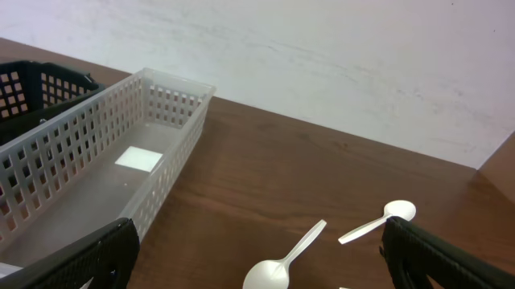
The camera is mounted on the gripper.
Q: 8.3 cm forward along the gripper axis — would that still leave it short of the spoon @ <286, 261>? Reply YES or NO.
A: YES
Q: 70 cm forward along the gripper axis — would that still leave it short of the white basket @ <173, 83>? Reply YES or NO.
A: NO
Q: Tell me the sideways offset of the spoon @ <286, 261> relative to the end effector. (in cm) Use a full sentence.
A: I need to move sideways to line up with the spoon @ <286, 261>, and the move is 3 cm to the right.
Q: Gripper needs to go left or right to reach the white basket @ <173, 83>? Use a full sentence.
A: In this image, the white basket @ <173, 83> sits on the gripper's left.
